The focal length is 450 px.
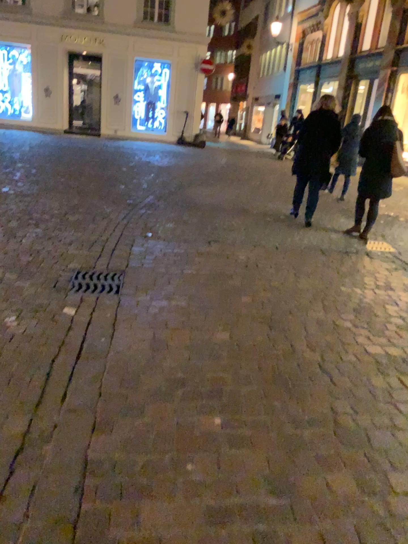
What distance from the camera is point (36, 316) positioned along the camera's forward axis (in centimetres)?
281

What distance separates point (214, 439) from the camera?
1.87 metres

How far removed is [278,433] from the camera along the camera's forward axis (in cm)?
193

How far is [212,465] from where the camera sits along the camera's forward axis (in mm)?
1731

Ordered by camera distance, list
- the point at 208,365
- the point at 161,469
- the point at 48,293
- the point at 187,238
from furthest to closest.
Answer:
1. the point at 187,238
2. the point at 48,293
3. the point at 208,365
4. the point at 161,469

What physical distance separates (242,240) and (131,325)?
231 centimetres

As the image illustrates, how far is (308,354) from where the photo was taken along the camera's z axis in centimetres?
261

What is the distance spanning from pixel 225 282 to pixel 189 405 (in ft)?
5.46

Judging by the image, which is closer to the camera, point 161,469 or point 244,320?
point 161,469

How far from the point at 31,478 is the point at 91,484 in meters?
0.22

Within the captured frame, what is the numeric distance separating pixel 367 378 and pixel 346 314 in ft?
2.87

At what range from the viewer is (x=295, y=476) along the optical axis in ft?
5.60

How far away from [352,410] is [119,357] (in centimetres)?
123

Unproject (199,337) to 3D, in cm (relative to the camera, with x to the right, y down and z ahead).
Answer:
(-2, 43, 271)

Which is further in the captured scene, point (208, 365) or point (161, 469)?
point (208, 365)

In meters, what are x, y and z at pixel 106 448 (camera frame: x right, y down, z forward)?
(-0.39, 0.73, 1.78)

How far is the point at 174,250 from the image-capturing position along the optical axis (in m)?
4.35

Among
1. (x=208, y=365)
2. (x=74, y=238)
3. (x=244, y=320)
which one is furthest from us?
(x=74, y=238)

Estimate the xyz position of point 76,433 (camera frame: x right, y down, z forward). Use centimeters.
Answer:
(-53, 69, 186)

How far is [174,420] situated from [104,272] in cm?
196

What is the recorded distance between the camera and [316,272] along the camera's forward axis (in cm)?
410

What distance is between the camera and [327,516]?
154 cm
